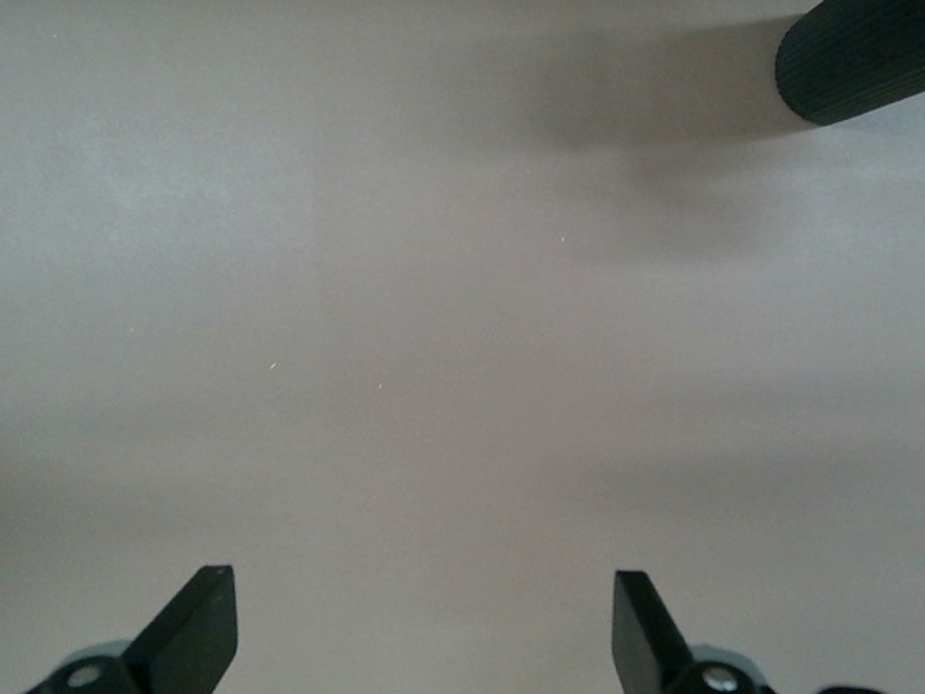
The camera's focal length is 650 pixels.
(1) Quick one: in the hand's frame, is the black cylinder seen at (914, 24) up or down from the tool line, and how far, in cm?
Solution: up 23.1
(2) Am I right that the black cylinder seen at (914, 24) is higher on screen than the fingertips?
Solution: yes
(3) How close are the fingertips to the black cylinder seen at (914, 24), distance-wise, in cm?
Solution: 43.8
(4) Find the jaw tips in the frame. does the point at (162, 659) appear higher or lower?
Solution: lower
